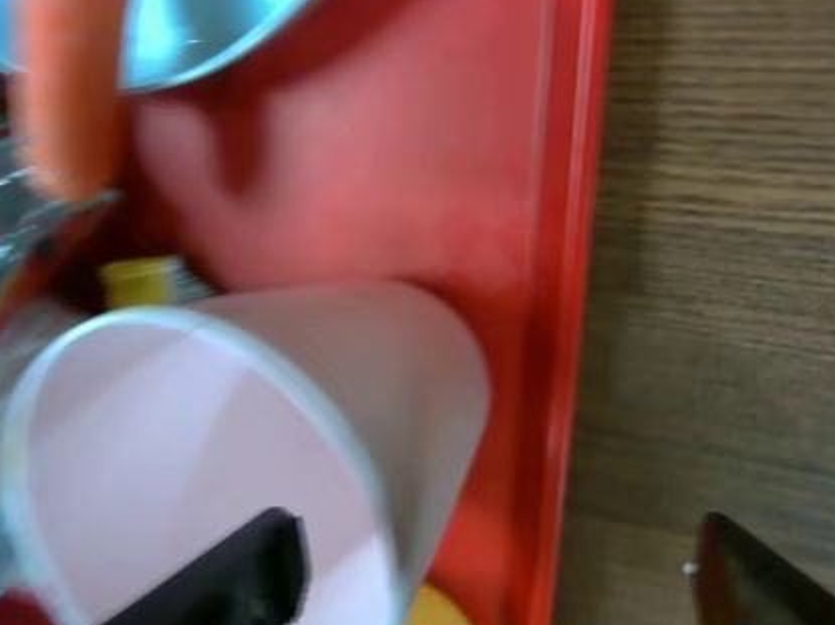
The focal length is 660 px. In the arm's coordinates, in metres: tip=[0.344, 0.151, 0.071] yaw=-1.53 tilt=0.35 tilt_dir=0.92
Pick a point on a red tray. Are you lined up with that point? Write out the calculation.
Red tray: at (381, 155)
Going straight down, the gripper lands at: (566, 394)
Gap right in the image ≈ -0.054 m
Gap up in the image ≈ 0.056 m
Image right, in the arm's axes = (cos(yaw), sin(yaw)) = (cos(-1.53), sin(-1.53)) = (0.041, -0.999)
Image up, in the arm's axes = (-sin(yaw), cos(yaw)) = (0.999, 0.041)
Move = gap right × image right + gap up × image up = -0.054 × (0.041, -0.999) + 0.056 × (0.999, 0.041) = (0.054, 0.056) m
Goal = tip + move = (0.344, 0.151) + (0.054, 0.056) = (0.398, 0.207) m
Distance to move = √(0.054² + 0.056²) = 0.078 m
Lined up (within 0.02 m)? 0.078 ≥ 0.02, so no
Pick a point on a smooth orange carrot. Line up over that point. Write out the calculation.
Smooth orange carrot: at (67, 105)
Going straight down, the gripper lands at: (566, 394)
Gap right in the image ≈ -0.111 m
Gap up in the image ≈ 0.068 m
Image right, in the arm's axes = (cos(yaw), sin(yaw)) = (cos(-1.53), sin(-1.53)) = (0.041, -0.999)
Image up, in the arm's axes = (-sin(yaw), cos(yaw)) = (0.999, 0.041)
Move = gap right × image right + gap up × image up = -0.111 × (0.041, -0.999) + 0.068 × (0.999, 0.041) = (0.063, 0.114) m
Goal = tip + move = (0.344, 0.151) + (0.063, 0.114) = (0.407, 0.265) m
Distance to move = √(0.063² + 0.114²) = 0.130 m
Lined up before the move (within 0.02 m)? 0.130 ≥ 0.02, so no
